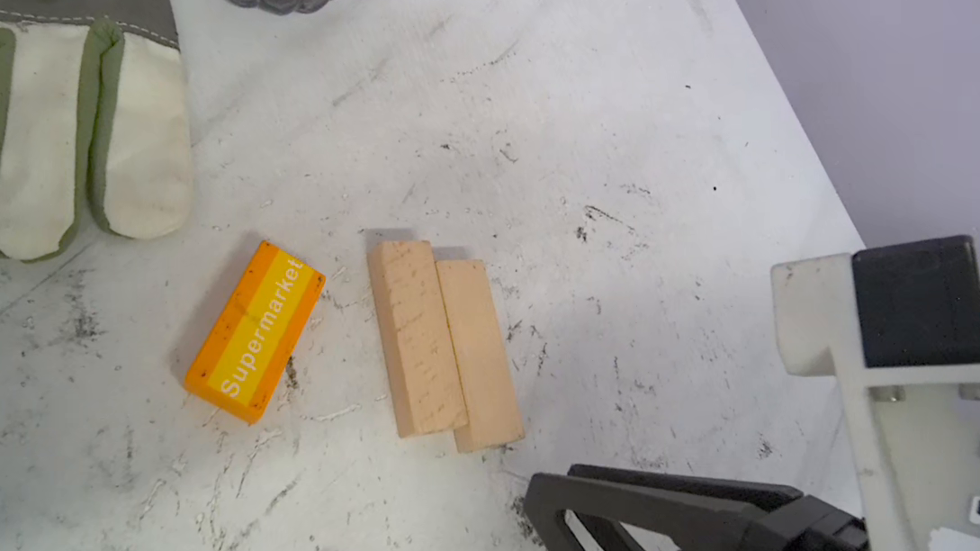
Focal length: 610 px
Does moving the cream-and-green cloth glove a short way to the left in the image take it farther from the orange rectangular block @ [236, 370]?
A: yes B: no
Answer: A
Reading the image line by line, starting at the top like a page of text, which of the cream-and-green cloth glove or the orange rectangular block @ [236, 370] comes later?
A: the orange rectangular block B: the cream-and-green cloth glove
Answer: A
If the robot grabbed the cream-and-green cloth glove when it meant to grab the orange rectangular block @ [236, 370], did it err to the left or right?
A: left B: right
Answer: A
